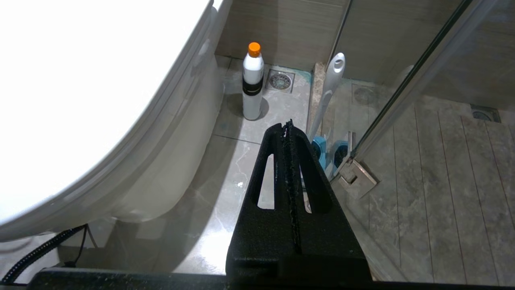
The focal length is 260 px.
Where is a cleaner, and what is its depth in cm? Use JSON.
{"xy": [252, 82], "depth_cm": 72.5}
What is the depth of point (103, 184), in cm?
34.2
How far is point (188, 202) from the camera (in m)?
0.733
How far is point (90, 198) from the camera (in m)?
0.343
